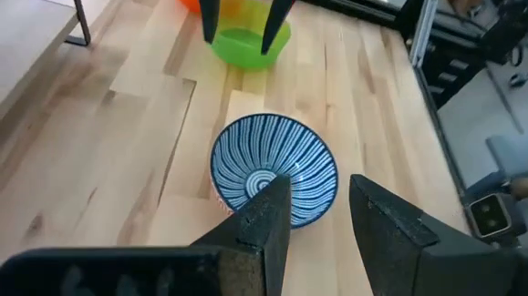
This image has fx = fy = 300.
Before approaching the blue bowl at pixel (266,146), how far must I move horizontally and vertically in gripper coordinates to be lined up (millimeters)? 40mm to the left, 62mm down
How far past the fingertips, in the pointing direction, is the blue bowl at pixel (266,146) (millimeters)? 194mm
